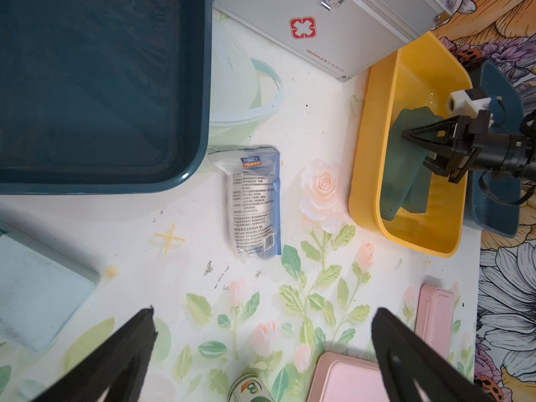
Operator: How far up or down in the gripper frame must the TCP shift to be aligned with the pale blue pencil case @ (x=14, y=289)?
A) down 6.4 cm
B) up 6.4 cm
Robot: A)
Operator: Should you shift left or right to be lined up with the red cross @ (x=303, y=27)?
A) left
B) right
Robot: B)
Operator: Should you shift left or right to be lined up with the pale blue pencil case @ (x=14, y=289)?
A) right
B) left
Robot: B)
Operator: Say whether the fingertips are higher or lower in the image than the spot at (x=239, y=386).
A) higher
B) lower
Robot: A)
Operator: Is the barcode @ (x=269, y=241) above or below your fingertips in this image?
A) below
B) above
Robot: B)
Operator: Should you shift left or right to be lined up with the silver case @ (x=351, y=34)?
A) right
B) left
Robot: A)
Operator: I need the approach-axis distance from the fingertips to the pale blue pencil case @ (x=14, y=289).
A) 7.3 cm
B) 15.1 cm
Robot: A)
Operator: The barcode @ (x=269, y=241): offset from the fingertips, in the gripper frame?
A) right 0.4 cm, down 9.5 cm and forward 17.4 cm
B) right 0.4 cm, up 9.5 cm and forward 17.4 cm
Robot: A)
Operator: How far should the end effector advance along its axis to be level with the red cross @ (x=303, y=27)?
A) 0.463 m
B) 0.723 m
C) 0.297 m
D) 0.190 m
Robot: C)
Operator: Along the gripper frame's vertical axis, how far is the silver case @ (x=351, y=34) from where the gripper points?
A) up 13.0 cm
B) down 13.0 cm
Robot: A)
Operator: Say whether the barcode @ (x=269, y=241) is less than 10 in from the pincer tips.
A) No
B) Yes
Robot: B)
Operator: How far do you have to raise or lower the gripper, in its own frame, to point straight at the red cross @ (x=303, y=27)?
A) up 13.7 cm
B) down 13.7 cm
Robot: A)
